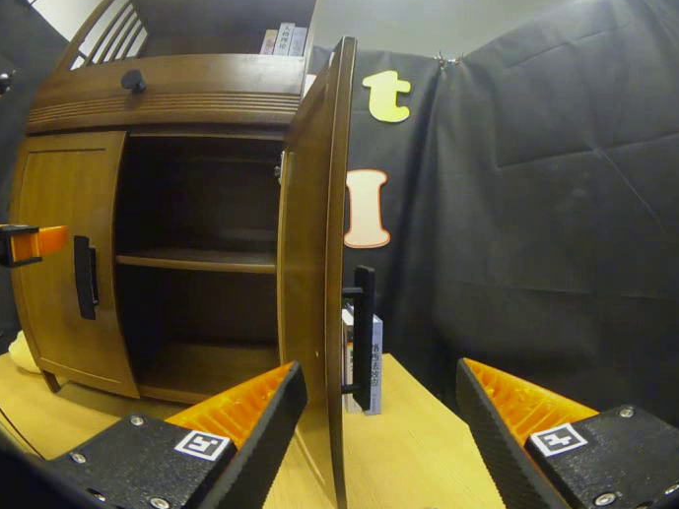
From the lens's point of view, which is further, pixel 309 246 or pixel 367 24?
pixel 367 24

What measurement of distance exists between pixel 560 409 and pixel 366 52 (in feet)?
4.79

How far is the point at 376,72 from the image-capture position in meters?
1.10

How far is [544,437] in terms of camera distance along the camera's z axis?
6.1 cm

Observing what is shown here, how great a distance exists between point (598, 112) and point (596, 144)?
0.09 meters

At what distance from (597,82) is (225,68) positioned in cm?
78.4

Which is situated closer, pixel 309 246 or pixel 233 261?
pixel 309 246

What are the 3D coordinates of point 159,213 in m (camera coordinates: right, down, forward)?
(-0.440, -0.100, 0.672)

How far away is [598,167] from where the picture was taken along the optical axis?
0.47 metres

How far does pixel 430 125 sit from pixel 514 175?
0.56 meters

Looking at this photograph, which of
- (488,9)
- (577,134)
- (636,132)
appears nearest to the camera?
(636,132)

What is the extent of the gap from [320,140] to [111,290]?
411 mm

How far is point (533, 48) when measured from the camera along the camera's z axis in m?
0.61

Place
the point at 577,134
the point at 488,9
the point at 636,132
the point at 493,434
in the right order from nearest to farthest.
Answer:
1. the point at 493,434
2. the point at 636,132
3. the point at 577,134
4. the point at 488,9

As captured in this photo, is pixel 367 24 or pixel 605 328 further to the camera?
pixel 367 24

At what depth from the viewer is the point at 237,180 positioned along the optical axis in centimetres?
71.2

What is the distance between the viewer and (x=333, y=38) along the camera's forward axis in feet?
3.54

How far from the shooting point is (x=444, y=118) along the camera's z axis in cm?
102.4

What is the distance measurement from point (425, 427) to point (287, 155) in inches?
23.39

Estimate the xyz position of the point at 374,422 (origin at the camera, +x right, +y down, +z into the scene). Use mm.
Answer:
(59, 391, 558)

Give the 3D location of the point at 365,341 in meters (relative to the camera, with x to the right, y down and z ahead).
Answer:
(0.018, 0.076, 0.235)

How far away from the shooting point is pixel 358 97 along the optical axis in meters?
1.09

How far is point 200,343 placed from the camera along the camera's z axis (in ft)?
2.34
